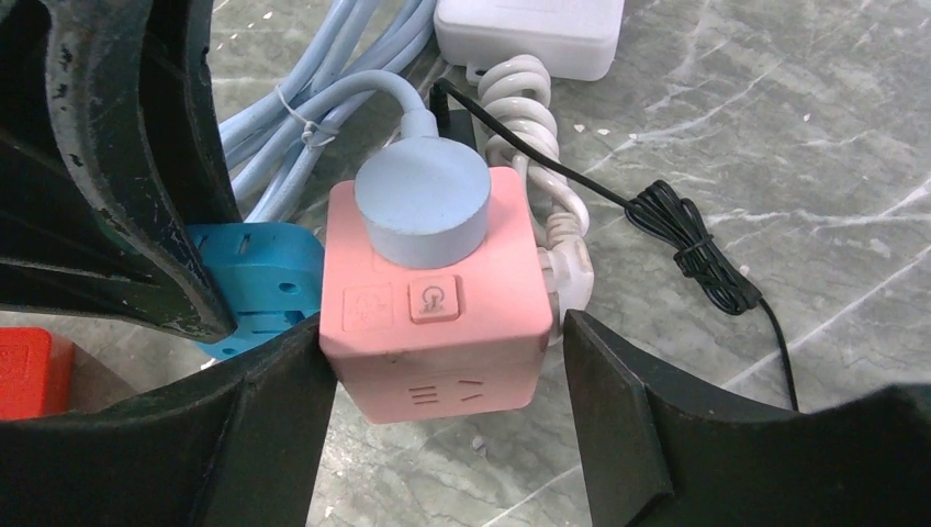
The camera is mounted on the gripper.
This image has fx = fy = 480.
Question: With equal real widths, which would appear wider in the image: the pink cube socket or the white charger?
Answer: The pink cube socket

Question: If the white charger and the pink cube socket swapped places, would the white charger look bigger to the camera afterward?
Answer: Yes

